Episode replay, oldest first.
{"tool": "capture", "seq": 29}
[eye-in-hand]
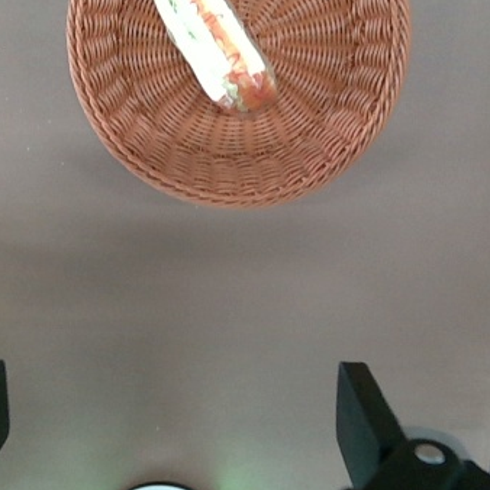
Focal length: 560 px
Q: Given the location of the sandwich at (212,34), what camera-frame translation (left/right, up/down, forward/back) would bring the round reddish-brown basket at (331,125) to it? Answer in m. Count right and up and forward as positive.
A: (-0.111, +0.060, -0.094)
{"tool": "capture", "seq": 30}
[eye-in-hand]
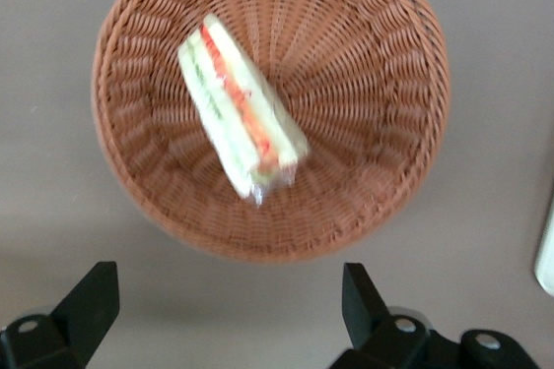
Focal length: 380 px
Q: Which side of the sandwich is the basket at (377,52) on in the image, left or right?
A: right
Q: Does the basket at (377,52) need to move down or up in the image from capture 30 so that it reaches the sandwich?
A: down
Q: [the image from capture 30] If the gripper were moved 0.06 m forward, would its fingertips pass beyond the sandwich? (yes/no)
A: no
